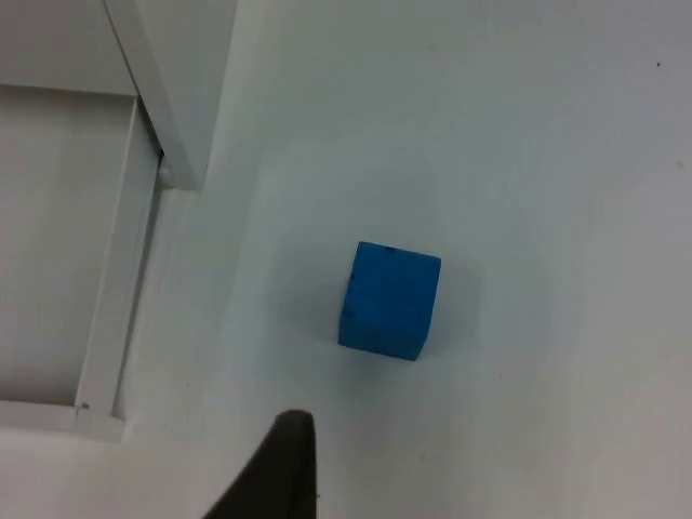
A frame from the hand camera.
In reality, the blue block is 5.0cm wide.
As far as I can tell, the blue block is 37.1cm from the camera.
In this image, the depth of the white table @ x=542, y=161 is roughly 47.9cm.
